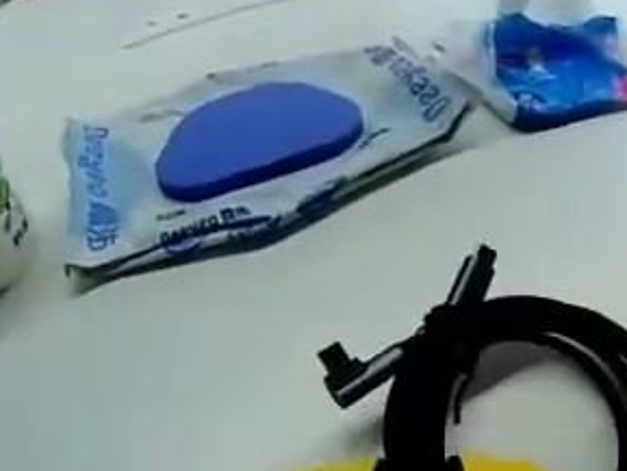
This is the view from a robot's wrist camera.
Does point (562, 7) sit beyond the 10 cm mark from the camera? yep
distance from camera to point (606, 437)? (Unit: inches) 4.9
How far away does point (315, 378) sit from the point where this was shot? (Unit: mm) 158
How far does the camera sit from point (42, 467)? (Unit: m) 0.143
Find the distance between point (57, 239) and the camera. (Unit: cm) 22.1
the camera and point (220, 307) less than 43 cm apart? yep
